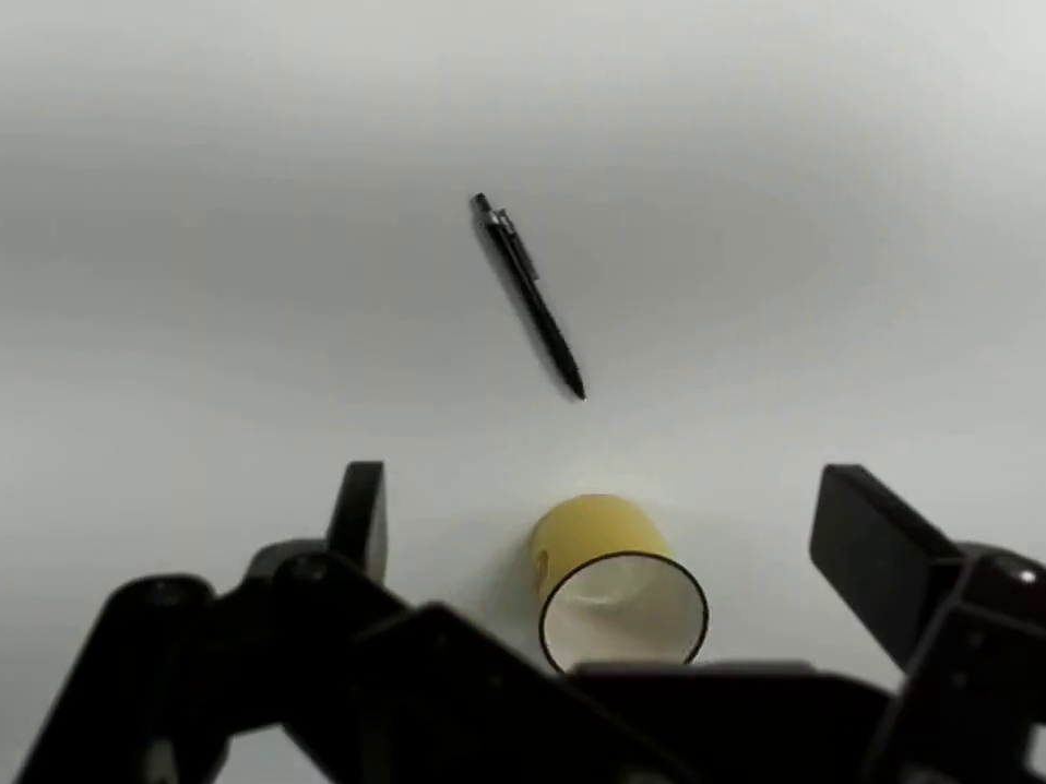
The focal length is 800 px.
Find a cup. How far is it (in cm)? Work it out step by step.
Position in the image: (622, 604)
Endpoints: (535, 585), (692, 575)
Size in the image = √((692 - 535)² + (585 - 575)²) = 157 px
True size ≈ 9.0 cm
Depth = focal length × true size / size in the image = 800 × 9.0 / 157 = 45.9 cm
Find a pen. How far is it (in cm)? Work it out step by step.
Position in the image: (501, 230)
Endpoints: (484, 194), (585, 394)
Size in the image = √((585 - 484)² + (394 - 194)²) = 224 px
True size ≈ 13.4 cm
Depth = focal length × true size / size in the image = 800 × 13.4 / 224 = 47.9 cm
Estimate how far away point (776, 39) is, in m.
0.429
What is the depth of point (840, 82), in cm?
43.8
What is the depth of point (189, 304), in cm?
46.5
